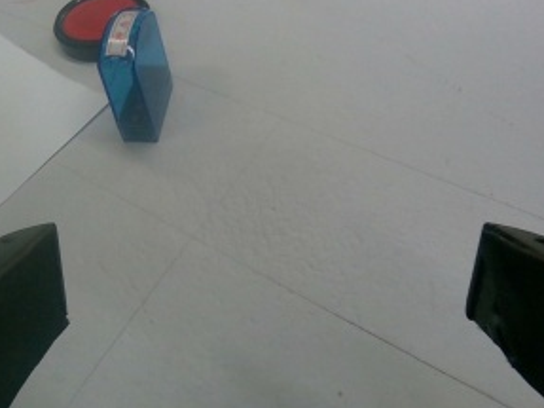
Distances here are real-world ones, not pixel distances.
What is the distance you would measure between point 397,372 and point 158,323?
3.96 inches

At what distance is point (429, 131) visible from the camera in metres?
0.24

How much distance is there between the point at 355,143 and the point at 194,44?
0.14 metres

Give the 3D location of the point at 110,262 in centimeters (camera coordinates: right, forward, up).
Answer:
(-7.8, 19.2, -2.8)

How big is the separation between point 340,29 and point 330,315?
202 millimetres

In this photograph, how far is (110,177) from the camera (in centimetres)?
21.9

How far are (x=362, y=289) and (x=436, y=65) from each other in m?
0.16

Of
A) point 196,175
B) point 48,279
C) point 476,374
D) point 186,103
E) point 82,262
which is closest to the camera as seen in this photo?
point 48,279

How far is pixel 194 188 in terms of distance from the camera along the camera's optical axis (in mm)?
216

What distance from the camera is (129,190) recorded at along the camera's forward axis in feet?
0.70

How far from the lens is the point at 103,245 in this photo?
197mm

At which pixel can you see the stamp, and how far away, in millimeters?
[137,74], 194 millimeters

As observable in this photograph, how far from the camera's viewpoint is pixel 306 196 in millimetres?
214

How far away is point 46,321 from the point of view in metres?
0.08

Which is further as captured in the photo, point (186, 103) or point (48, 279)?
point (186, 103)

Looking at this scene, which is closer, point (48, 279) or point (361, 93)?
point (48, 279)

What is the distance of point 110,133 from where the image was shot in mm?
237

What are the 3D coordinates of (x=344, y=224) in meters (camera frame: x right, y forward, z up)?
(0.034, 0.205, -0.010)
